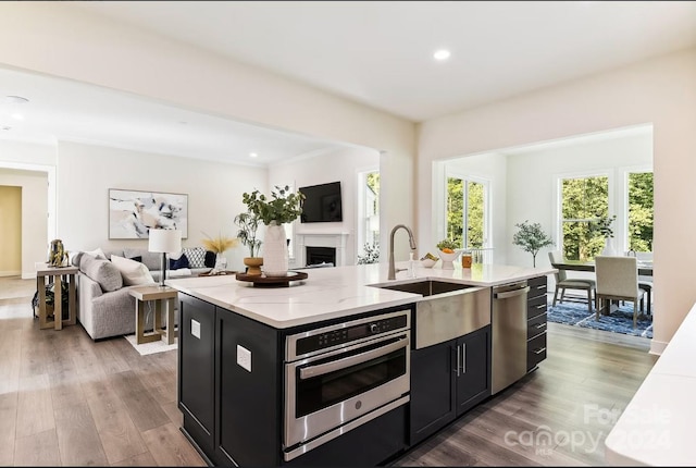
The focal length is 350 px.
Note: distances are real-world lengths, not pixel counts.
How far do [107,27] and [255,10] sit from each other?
0.36m

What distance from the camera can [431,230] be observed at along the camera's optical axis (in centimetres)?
501

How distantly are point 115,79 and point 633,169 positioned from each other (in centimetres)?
707

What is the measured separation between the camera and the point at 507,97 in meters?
2.52

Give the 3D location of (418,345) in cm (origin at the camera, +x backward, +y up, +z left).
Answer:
(-179, -57, -36)

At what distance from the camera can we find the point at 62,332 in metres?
3.96

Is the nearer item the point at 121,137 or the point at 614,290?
the point at 614,290

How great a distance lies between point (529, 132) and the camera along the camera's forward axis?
382 cm

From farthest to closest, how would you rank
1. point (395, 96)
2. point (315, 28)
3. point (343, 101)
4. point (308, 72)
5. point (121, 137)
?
1. point (121, 137)
2. point (343, 101)
3. point (395, 96)
4. point (308, 72)
5. point (315, 28)

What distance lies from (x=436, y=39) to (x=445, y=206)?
477 cm

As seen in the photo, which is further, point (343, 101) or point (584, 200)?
point (584, 200)

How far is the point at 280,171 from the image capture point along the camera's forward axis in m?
8.09

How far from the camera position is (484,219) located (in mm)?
7078

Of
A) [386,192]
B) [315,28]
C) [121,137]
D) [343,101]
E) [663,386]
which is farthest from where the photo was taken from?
[121,137]

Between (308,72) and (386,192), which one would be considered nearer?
(308,72)

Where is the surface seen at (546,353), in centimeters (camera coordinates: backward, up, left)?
(-309, -105, -175)

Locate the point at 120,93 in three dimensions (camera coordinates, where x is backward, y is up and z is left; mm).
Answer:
(-2348, 941, 1522)

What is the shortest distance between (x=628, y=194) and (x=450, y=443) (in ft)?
19.6

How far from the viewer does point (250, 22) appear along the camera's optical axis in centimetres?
70

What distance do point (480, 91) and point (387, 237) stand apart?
8.73 ft

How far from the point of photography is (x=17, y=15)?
26.5 inches

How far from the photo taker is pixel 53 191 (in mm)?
6242

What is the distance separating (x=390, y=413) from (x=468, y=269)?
164cm
